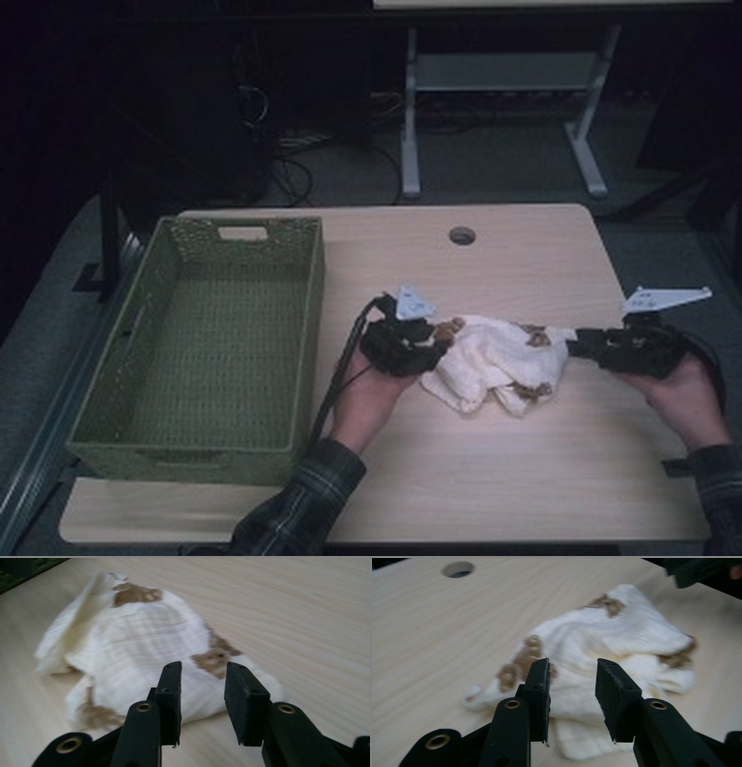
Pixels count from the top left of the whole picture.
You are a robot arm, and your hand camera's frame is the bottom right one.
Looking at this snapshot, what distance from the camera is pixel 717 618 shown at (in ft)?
0.852

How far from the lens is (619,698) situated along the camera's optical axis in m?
0.075

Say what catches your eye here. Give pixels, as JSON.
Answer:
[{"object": "cloth", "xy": [616, 636]}]

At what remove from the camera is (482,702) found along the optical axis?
180 millimetres

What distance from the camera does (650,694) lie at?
0.173m

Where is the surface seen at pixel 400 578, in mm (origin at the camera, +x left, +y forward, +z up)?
(236, 283, 127)

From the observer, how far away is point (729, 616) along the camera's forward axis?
0.262m

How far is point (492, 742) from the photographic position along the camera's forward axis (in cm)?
5.3

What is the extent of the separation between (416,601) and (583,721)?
10.59 inches

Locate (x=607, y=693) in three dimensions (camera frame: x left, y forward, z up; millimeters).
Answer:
(-23, 88, -14)

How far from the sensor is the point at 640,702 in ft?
0.240

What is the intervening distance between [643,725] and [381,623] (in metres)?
0.305

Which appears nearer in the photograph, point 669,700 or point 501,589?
point 669,700

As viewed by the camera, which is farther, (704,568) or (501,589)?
(501,589)

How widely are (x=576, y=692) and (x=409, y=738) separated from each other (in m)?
0.153

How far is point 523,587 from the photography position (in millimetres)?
284

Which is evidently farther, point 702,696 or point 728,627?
point 728,627

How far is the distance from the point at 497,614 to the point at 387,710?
5.97 inches
